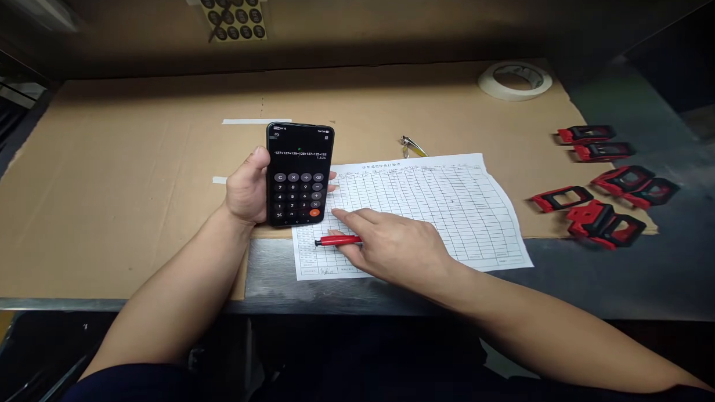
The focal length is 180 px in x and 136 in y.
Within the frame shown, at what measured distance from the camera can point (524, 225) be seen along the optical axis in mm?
341

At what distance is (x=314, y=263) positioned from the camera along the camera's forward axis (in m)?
0.25

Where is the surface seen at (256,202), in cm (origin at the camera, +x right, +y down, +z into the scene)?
(-10.6, 0.2, 17.5)

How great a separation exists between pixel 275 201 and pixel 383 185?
163mm

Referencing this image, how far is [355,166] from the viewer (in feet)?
0.98

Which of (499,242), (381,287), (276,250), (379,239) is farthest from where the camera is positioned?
(499,242)

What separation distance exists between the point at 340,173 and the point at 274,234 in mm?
160

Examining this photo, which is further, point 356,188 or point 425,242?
point 356,188

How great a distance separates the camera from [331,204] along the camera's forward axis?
277 mm

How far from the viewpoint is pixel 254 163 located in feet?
0.49

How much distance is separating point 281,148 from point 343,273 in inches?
8.80

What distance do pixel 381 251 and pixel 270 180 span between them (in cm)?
15.1

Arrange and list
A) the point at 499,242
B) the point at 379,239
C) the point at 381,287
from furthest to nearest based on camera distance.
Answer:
1. the point at 499,242
2. the point at 381,287
3. the point at 379,239

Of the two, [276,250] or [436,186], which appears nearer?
[276,250]

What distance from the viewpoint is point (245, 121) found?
10.88 inches

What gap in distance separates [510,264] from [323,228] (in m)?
0.24

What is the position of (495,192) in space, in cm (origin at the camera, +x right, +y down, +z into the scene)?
(18.2, -1.7, 32.7)

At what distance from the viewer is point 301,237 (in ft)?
0.82

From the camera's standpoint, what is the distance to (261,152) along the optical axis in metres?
0.15

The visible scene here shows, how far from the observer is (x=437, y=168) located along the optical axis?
12.63 inches

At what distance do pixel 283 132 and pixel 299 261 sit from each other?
21.7cm

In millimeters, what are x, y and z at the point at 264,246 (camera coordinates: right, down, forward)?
(-129, 88, 238)

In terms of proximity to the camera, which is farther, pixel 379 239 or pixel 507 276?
pixel 507 276
